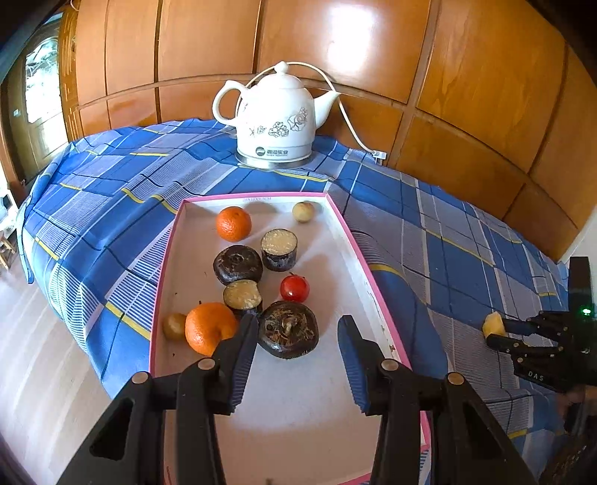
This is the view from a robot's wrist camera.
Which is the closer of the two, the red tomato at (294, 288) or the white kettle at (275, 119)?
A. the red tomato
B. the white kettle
A
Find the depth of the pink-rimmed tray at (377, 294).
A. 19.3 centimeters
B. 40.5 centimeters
A
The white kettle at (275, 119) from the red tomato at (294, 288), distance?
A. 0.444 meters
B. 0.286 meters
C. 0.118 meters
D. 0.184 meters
B
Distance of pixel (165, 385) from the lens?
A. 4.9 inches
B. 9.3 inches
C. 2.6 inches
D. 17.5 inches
C
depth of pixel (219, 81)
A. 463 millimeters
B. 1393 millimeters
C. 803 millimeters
A
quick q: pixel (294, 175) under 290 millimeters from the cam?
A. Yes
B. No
B
